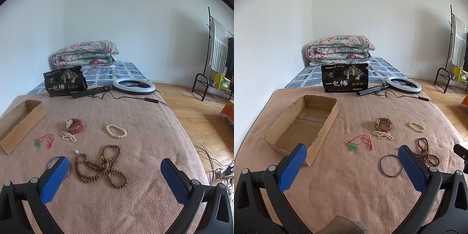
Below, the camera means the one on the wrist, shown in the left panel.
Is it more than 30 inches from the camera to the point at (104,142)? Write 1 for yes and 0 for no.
0
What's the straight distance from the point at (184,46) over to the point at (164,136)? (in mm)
1854 millimetres
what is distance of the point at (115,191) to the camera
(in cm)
20 centimetres
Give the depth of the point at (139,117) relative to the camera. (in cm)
41 centimetres
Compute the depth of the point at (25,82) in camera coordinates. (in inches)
26 inches
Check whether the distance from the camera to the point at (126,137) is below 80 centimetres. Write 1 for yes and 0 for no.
1
